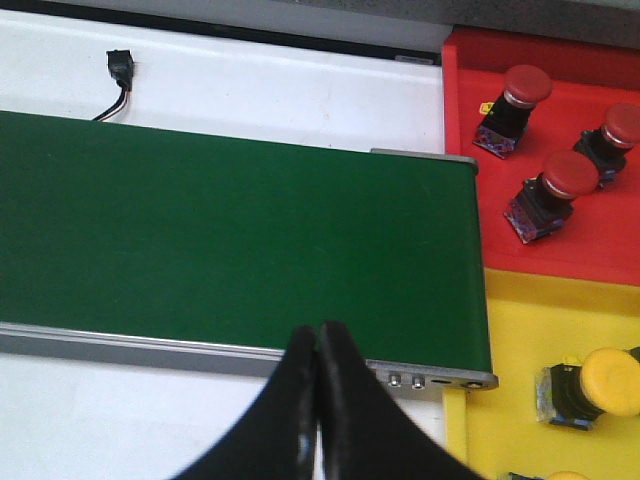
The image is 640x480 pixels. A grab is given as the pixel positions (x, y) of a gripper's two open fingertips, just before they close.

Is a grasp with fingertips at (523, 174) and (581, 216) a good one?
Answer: Yes

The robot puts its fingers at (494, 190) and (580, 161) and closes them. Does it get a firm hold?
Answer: Yes

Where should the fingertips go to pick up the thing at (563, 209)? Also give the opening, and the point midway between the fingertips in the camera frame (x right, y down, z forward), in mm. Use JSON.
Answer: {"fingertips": [[519, 170], [587, 217]], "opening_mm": 59, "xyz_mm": [176, -26, 370]}

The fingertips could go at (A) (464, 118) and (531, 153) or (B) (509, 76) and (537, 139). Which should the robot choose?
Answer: B

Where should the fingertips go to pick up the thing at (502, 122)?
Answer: [[480, 93], [546, 124]]

